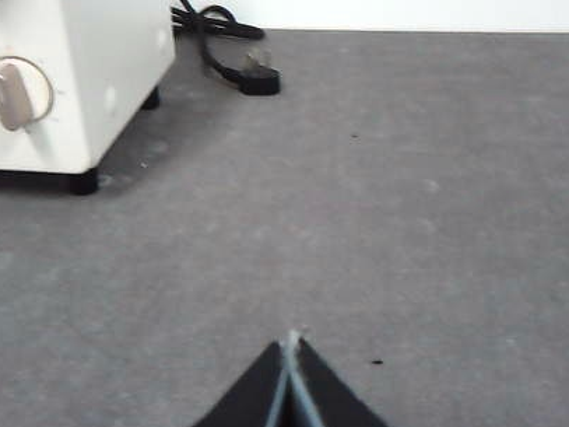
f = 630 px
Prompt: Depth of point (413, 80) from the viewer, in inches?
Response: 23.5 in.

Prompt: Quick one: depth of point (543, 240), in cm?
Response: 37.1 cm.

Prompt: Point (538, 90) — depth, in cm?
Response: 57.8 cm.

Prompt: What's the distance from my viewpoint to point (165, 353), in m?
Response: 0.291 m.

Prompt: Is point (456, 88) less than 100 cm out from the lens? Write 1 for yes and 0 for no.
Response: 1

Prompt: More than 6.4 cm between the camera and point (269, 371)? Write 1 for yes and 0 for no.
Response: 1

